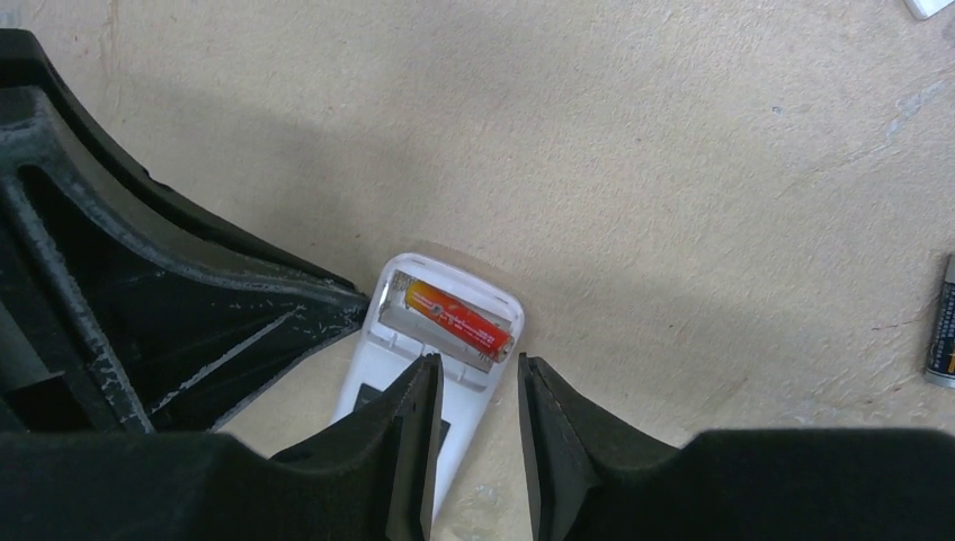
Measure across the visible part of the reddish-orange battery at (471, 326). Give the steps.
Real size ~ 4.1 cm
Edges: (408, 286), (507, 350)
Apparent size = sqrt((507 - 408)**2 + (350 - 286)**2) = 118 px
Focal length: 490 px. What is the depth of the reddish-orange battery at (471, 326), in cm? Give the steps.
Distance = focal length * real size / apparent size = 490 * 4.1 / 118 = 17.0 cm
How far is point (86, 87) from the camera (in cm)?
20.0
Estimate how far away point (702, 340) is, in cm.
17.1
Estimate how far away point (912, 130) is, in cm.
14.5
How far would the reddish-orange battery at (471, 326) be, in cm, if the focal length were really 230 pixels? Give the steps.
Distance = focal length * real size / apparent size = 230 * 4.1 / 118 = 8.0 cm
